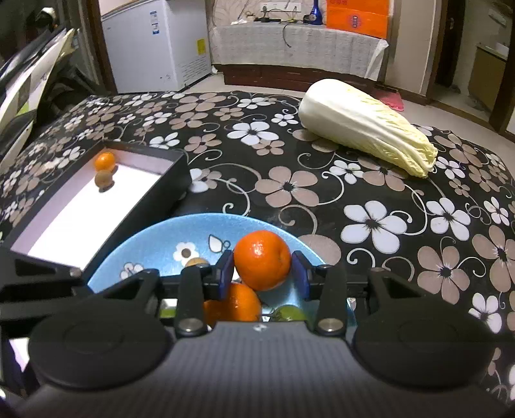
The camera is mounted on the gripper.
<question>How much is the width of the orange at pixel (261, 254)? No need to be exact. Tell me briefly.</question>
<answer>The real-world width of the orange at pixel (261, 254) is close to 3 centimetres.</answer>
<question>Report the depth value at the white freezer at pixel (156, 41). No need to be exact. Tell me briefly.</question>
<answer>Along the camera's viewing axis, the white freezer at pixel (156, 41) is 141 centimetres out.</answer>
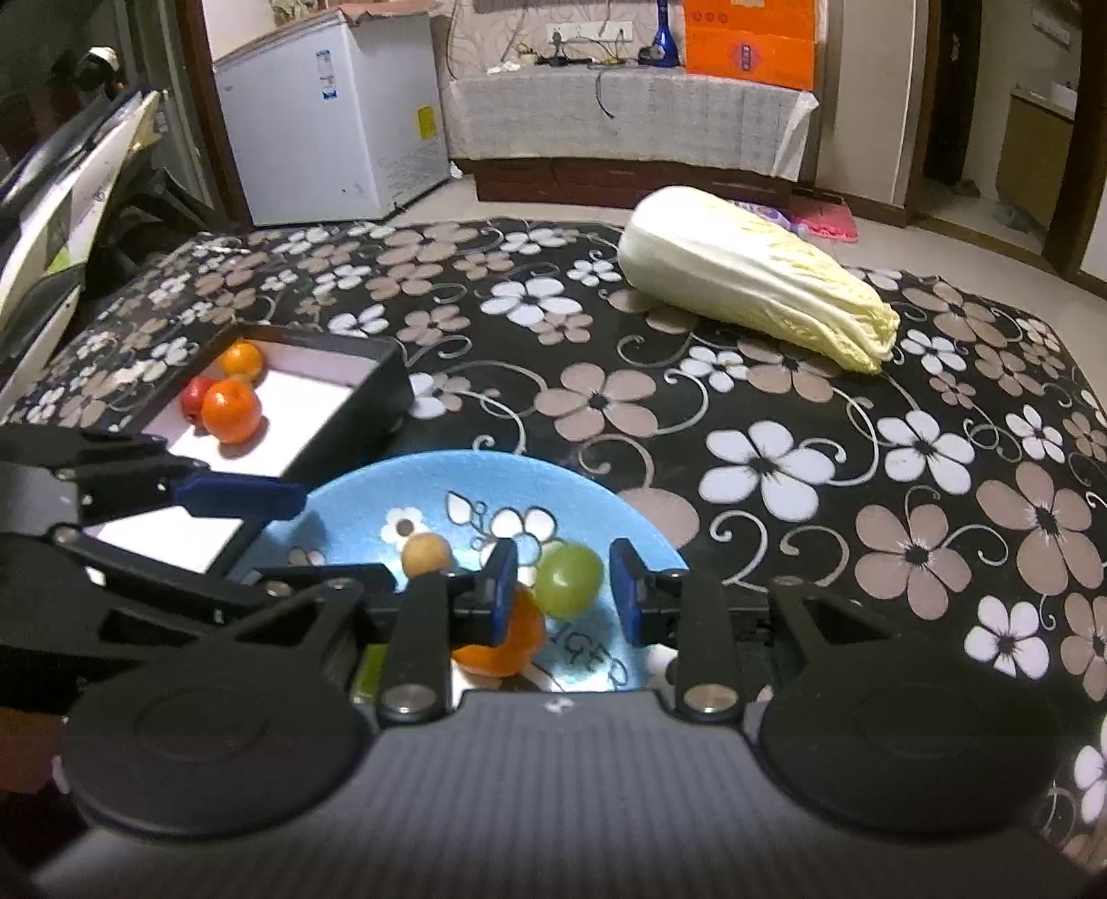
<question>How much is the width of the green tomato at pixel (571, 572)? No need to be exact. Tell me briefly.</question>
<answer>The real-world width of the green tomato at pixel (571, 572) is close to 2 centimetres.</answer>
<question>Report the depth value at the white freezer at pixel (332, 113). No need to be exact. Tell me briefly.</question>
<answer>Along the camera's viewing axis, the white freezer at pixel (332, 113) is 148 centimetres out.</answer>
